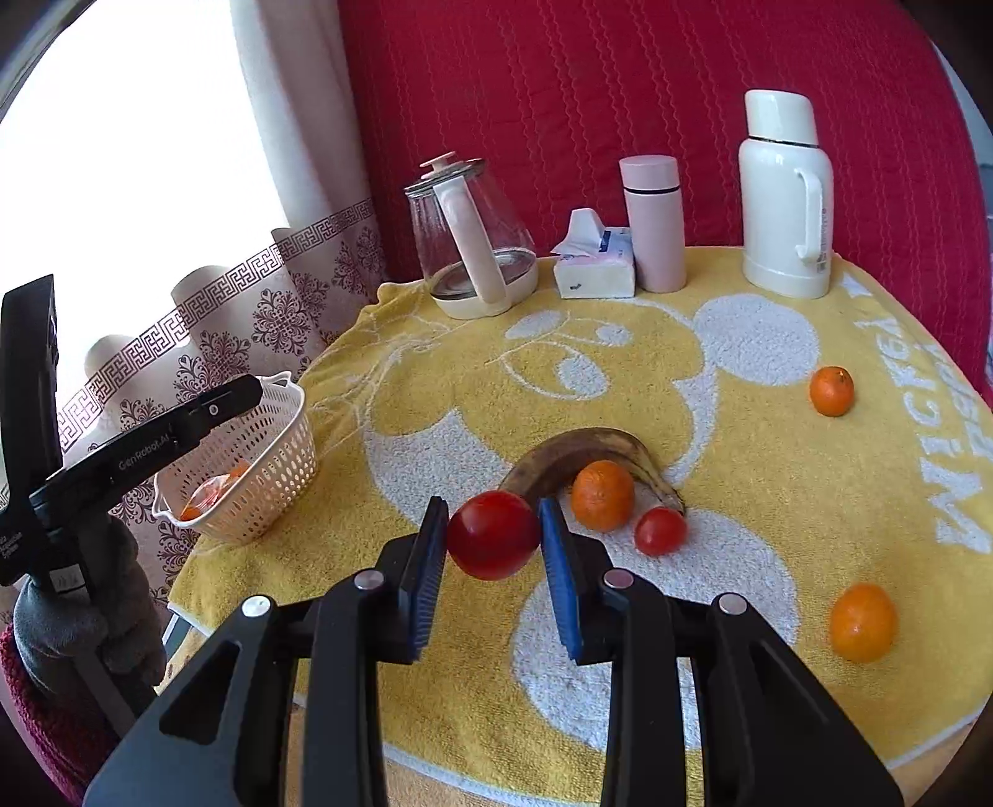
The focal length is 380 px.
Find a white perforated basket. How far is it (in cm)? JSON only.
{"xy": [253, 497], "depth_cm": 24.6}
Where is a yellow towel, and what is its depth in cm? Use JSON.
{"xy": [801, 503], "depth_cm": 17.4}
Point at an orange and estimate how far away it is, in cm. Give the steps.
Pixel: (605, 486)
Edge pixels: (601, 531), (604, 460)
Span in pixels = √((604 − 601)² + (531 − 460)²) = 71 px
Physical span ≈ 4.0 cm
Depth = focal length × physical span ÷ span in pixels = 380 × 4.0 ÷ 71 = 21.4 cm
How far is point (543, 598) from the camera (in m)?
0.19
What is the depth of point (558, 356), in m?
0.35
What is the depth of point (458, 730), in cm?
13.8
